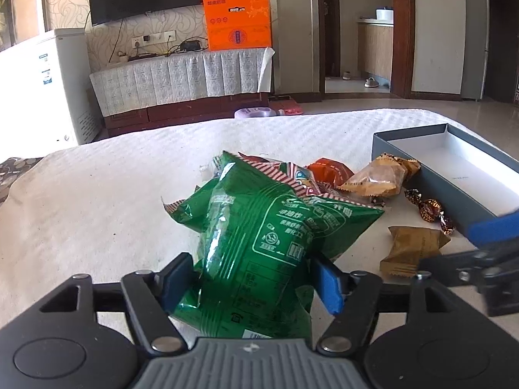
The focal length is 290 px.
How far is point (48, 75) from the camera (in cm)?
133.6
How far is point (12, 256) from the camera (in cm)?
24.3
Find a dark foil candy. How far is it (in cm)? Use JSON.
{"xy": [430, 208], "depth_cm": 25.8}
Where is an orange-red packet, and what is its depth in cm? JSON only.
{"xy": [329, 169], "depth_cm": 30.8}
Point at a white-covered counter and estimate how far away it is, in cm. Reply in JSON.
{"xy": [98, 196], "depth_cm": 34.4}
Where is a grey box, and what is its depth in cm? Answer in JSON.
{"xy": [441, 181], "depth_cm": 25.1}
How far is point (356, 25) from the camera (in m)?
3.222
